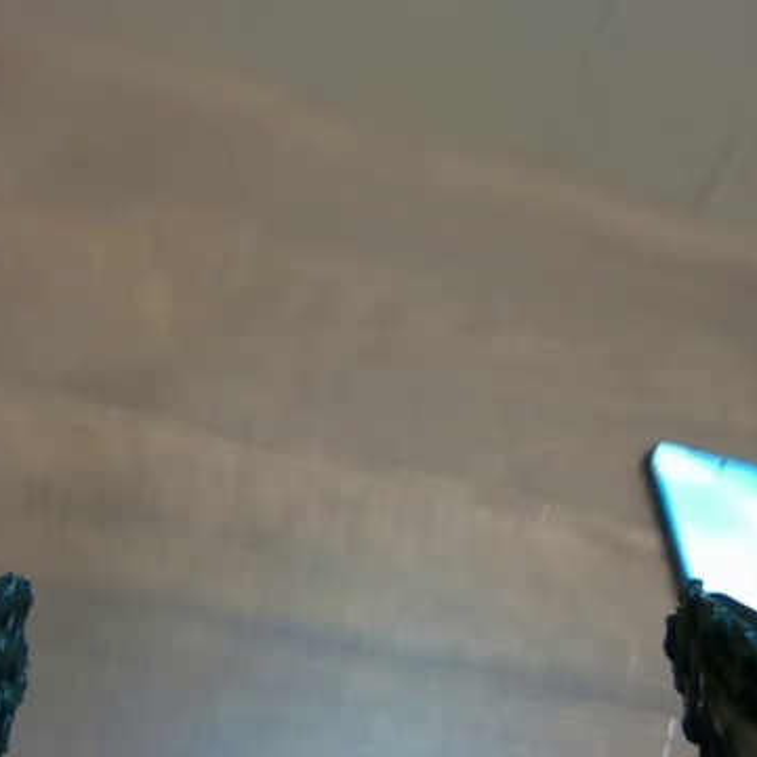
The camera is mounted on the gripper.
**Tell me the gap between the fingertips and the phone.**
258 mm

